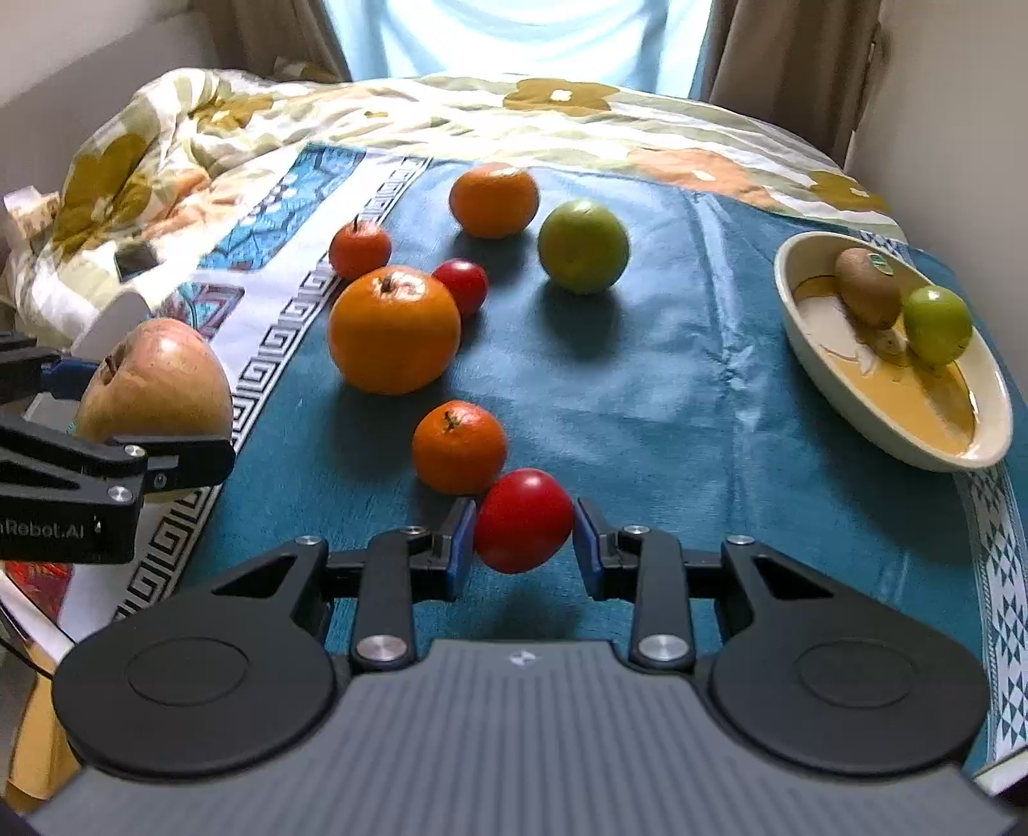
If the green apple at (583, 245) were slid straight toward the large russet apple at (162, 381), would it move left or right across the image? Left.
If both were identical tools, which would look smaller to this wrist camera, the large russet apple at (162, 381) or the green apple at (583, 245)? The green apple.
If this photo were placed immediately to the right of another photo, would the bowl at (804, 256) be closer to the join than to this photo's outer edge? No.
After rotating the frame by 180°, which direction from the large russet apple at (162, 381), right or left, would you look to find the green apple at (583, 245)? Left.
